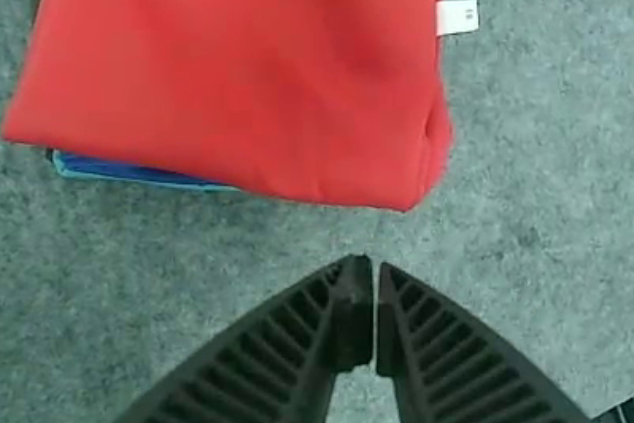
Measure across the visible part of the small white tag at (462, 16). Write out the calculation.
True span ≈ 1.6 cm
Opposite edges: (435, 18), (478, 16)
Span in the image = sqrt((478 - 435)^2 + (18 - 16)^2) = 43 px
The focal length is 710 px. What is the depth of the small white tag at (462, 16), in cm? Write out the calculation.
Depth = focal length * true span / span in the image = 710 * 1.6 / 43 = 26.4 cm
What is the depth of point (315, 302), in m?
0.121
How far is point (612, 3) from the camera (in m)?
0.421
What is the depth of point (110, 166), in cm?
25.8
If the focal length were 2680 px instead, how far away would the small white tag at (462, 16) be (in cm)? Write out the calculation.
Depth = focal length * true span / span in the image = 2680 * 1.6 / 43 = 99.7 cm
